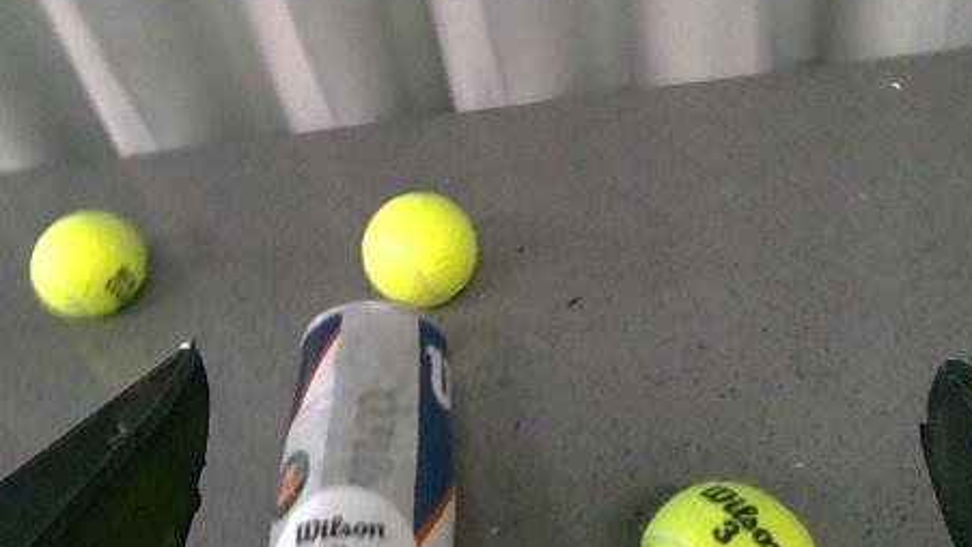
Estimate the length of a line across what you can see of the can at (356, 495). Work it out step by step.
True size ≈ 7.3 cm
Endpoints: (276, 495), (455, 497)
Apparent size = √((455 - 276)² + (497 - 495)²) = 179 px
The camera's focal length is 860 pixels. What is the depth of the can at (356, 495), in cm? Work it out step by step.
Distance from the camera = focal length · true size / apparent size = 860 · 7.3 / 179 = 35.1 cm
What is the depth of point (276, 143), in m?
0.712
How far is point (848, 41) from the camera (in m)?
0.668
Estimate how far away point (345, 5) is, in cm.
64.8
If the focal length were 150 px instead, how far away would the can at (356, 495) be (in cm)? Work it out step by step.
Distance from the camera = focal length · true size / apparent size = 150 · 7.3 / 179 = 6.1 cm
